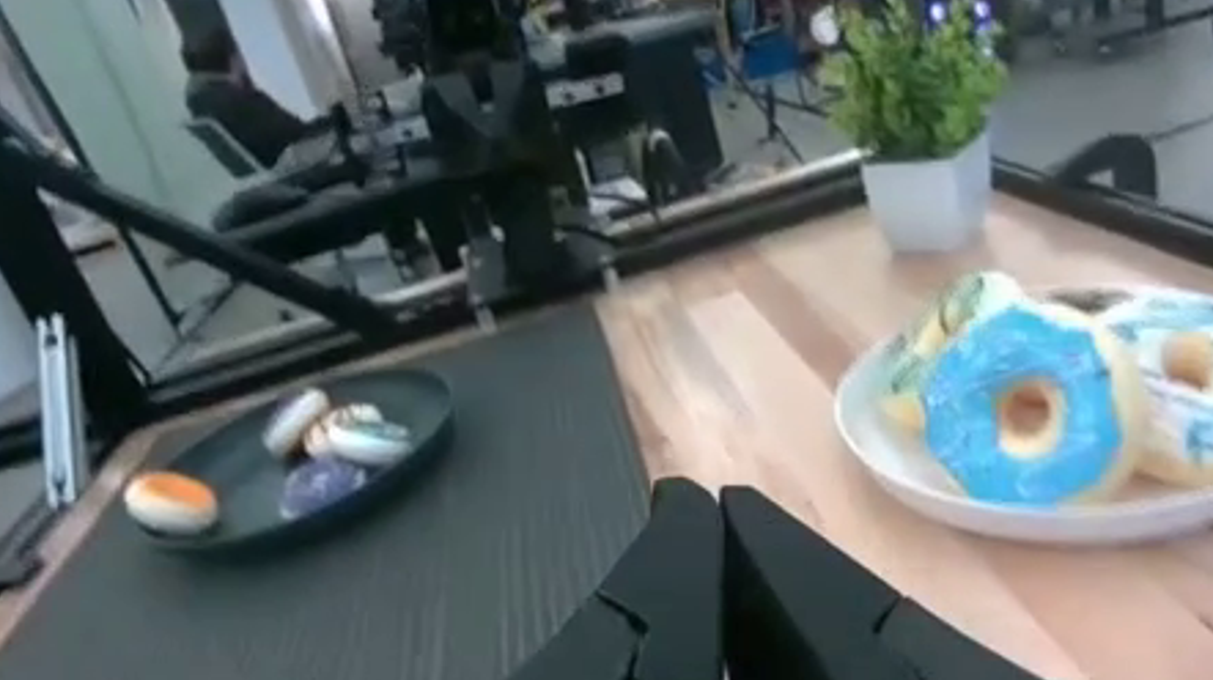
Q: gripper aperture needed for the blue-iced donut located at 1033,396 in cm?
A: roughly 7.7 centimeters
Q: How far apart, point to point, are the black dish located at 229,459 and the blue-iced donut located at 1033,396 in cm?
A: roughly 47.8 centimeters
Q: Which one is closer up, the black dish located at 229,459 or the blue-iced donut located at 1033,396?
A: the blue-iced donut
